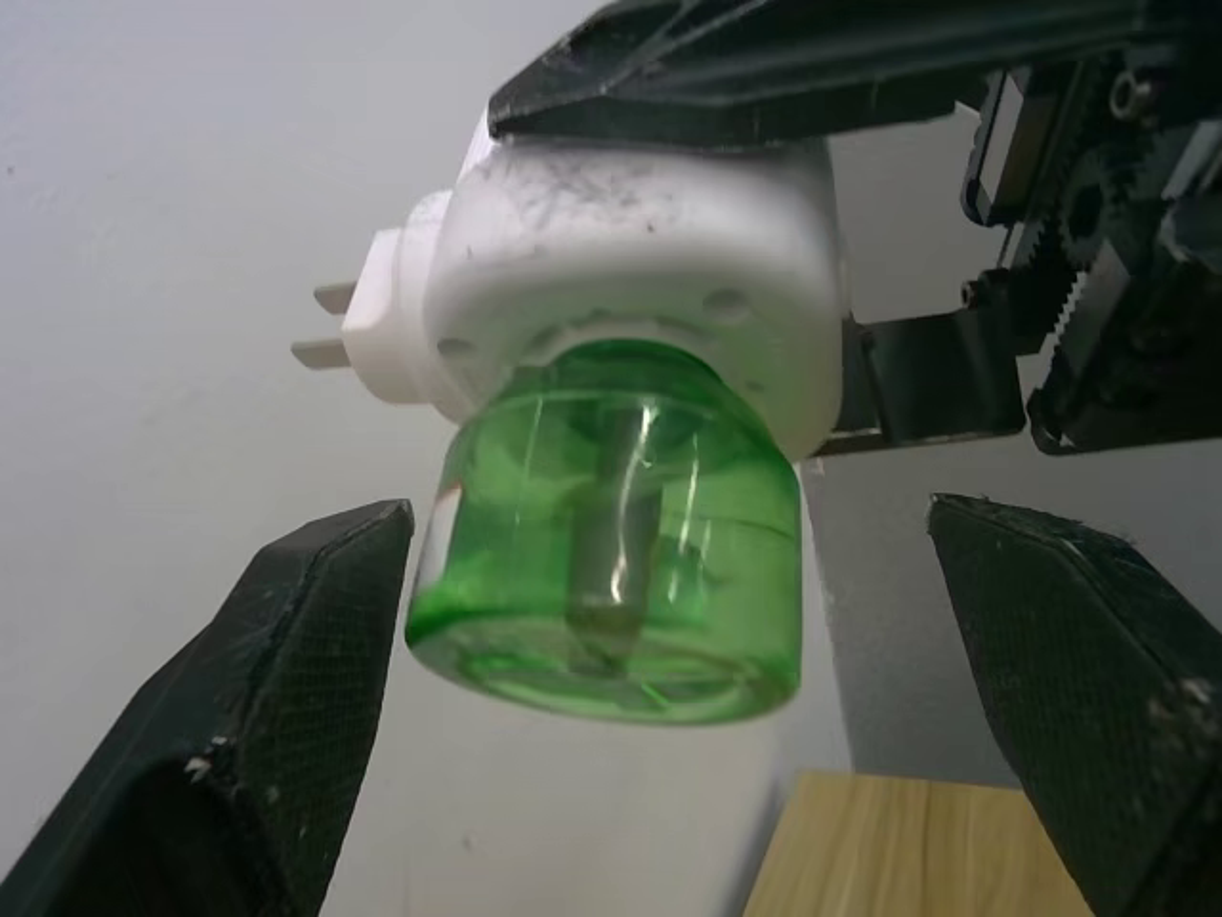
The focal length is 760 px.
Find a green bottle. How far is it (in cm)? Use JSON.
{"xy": [608, 574], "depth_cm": 7.6}
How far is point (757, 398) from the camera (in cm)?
9.8
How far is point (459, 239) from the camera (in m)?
0.087
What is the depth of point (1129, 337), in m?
0.087
